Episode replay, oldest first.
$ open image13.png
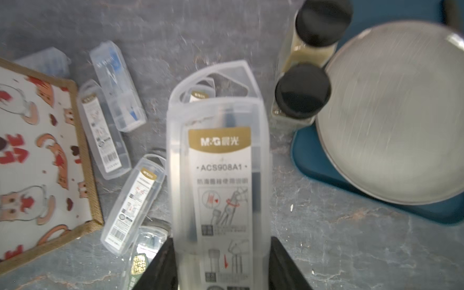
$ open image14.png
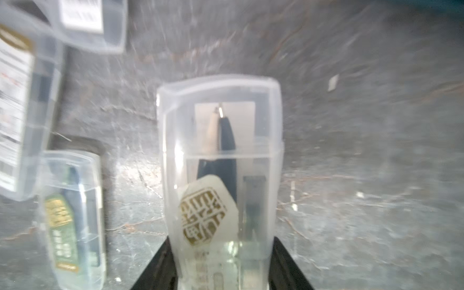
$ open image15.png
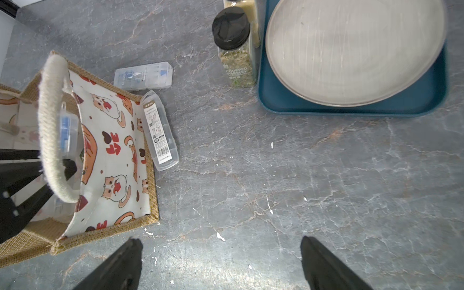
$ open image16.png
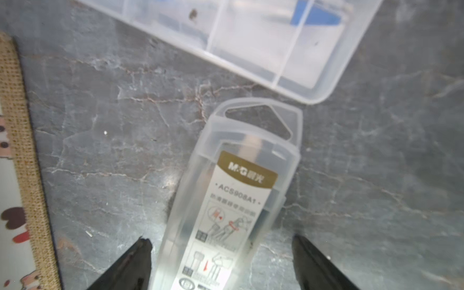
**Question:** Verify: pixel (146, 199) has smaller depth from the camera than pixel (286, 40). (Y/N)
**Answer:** N

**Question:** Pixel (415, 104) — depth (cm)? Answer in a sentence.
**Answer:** The image puts pixel (415, 104) at a depth of 7.6 cm.

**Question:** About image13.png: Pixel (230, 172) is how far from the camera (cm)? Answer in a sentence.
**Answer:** Pixel (230, 172) sits 7.2 cm from the camera.

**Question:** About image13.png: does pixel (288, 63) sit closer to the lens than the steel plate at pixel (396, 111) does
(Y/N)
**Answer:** Y

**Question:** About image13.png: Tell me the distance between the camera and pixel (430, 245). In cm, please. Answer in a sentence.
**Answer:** Relative to the camera, pixel (430, 245) sits at a depth of 23.9 cm.

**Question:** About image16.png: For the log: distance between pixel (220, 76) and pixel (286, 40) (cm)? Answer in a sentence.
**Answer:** The straight-line distance between pixel (220, 76) and pixel (286, 40) is 3.1 cm.

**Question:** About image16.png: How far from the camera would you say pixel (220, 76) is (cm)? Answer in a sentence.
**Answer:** Along the camera's viewing axis, pixel (220, 76) is 8.1 cm out.

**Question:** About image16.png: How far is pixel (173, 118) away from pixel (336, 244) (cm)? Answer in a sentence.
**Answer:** The direct distance between pixel (173, 118) and pixel (336, 244) works out to 10.3 cm.

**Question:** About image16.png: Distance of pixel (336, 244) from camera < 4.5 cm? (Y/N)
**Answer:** N

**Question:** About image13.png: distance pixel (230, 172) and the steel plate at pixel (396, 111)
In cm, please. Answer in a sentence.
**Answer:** The vector from pixel (230, 172) to the steel plate at pixel (396, 111) has a length of 27.2 cm.

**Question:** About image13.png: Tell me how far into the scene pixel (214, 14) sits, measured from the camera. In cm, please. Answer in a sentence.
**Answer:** The distance from the camera to pixel (214, 14) comes out to 26.7 cm.

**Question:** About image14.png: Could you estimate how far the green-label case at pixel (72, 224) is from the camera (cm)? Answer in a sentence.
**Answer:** Looking through the camera, the green-label case at pixel (72, 224) is about 13.6 cm away.

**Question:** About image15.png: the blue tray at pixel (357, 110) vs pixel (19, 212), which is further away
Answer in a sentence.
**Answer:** In terms of distance to the camera, between the blue tray at pixel (357, 110) and pixel (19, 212) the larger belongs to the blue tray at pixel (357, 110).

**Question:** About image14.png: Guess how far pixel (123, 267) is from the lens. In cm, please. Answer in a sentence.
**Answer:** From where the picture was taken, pixel (123, 267) is about 17.0 cm away.

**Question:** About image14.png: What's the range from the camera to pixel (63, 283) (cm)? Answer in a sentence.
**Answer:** Judging by eye, pixel (63, 283) is 15.6 cm from the camera.

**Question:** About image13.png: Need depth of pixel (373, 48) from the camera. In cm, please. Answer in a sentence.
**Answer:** From where the picture was taken, pixel (373, 48) is about 23.7 cm away.

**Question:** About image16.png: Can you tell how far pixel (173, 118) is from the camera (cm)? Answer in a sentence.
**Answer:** The z-distance from the camera to pixel (173, 118) is 8.9 cm.

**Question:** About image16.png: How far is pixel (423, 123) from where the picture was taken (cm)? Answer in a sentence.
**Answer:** Looking through the camera, pixel (423, 123) is about 7.7 cm away.

